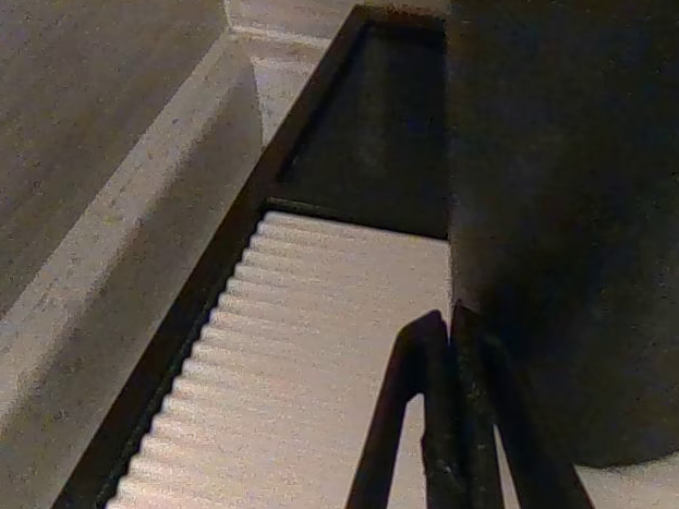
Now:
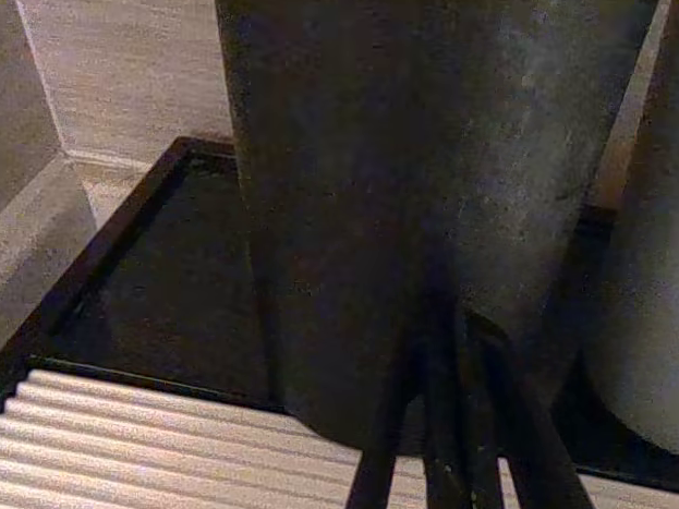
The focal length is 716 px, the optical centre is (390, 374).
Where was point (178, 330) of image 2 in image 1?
[390, 181]
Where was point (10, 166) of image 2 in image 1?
[191, 39]
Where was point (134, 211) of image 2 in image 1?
[330, 74]
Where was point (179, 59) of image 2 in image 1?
out of view
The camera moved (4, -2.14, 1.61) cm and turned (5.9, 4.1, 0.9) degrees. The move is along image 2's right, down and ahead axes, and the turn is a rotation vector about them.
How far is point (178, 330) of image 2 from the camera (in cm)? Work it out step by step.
Match in image 1: (390, 181)
Lens distortion: small
Without the rotation = (390, 181) rotated by (-5.9, -4.1, -0.9) degrees = (337, 258)
Parallax in x = 337 − 178 = 159 px
Pixels from centre = 337 − 390 = -53 px
Depth = (focal length × move right − pixels from centre × move ahead) / parallax = (716 × 4 − (-53) × 1.61) / 159 = (2864 − (-85.33)) / 159 = 2949.33 / 159 = 18.5 cm
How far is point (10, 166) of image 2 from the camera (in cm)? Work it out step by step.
Match in image 1: (191, 39)
Lens distortion: small
Without the rotation = (191, 39) rotated by (-5.9, -4.1, -0.9) degrees = (140, 122)
Parallax in x = 140 − 10 = 130 px
Pixels from centre = 140 − 390 = -250 px
Depth = (focal length × move right − pixels from centre × move ahead) / parallax = (716 × 4 − (-250) × 1.61) / 130 = (2864 − (-402.5)) / 130 = 3266.5 / 130 = 25.1 cm
